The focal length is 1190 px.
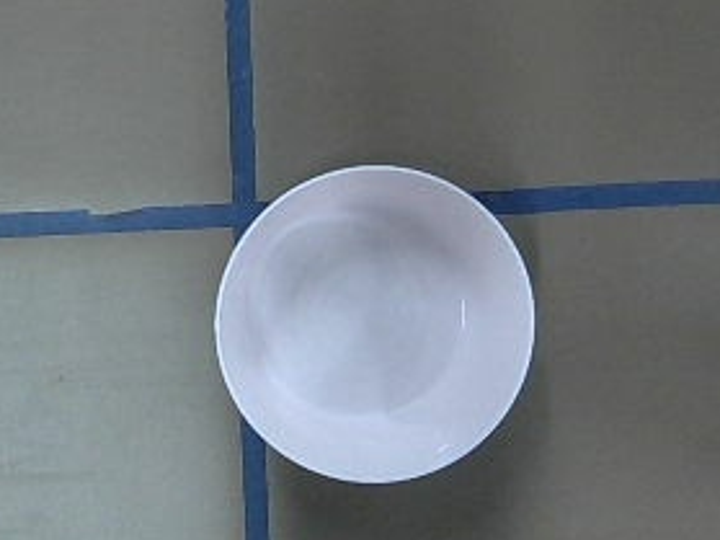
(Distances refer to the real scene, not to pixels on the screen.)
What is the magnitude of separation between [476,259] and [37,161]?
0.181 m

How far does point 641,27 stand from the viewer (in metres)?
0.501

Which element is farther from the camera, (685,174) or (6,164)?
(685,174)

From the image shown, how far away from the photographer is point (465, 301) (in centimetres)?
49.2

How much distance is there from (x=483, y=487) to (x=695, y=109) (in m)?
0.177

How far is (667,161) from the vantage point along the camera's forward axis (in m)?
0.507

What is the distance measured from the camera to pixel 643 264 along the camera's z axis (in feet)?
1.673

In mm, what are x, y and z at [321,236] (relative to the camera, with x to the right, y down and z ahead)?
(-16, -14, 491)

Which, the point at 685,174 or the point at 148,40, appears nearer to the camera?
the point at 148,40

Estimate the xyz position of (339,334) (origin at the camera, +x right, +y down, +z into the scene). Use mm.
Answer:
(-9, 26, 495)

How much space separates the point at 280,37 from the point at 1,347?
0.172m

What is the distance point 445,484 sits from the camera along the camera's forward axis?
509 mm

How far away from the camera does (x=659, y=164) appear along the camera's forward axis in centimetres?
50.7

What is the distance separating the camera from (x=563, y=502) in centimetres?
51.5

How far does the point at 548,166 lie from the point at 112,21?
0.615ft

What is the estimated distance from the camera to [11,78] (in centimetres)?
47.1

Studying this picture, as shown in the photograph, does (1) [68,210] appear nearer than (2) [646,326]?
Yes

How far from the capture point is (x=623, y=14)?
1.639 ft

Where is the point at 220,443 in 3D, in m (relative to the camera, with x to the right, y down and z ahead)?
(-0.058, 0.072, 0.496)

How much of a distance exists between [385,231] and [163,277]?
0.093 m

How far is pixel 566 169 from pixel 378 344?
0.105 meters
